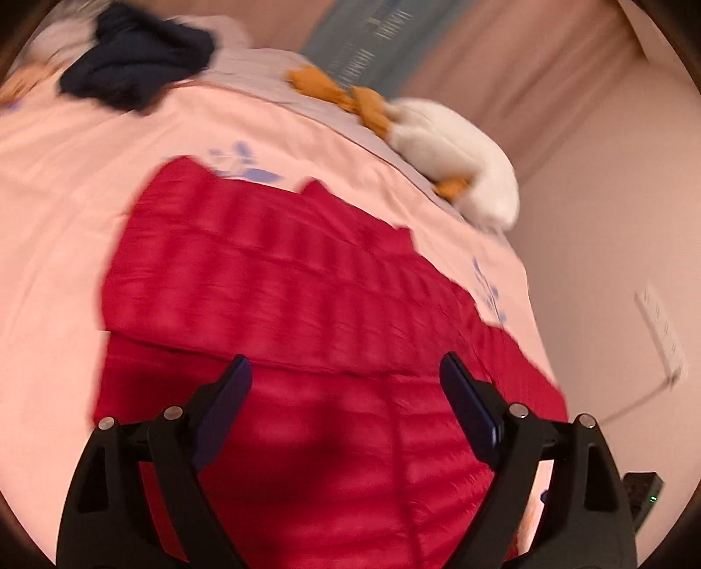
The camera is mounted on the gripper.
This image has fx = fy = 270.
between point (387,471) and point (408,97) which is further from camera Between point (387,471) and point (408,97), the object deeper in the scene is point (408,97).
Need depth of point (249,245) from the camera. The depth of point (249,245) is 20.0 cm.
Point (529,293) or point (293,265): which one is nearer the camera? Of point (529,293) and point (293,265), the one in front from the camera's view is point (293,265).
40 cm: is point (355,273) farther than that from the camera? No
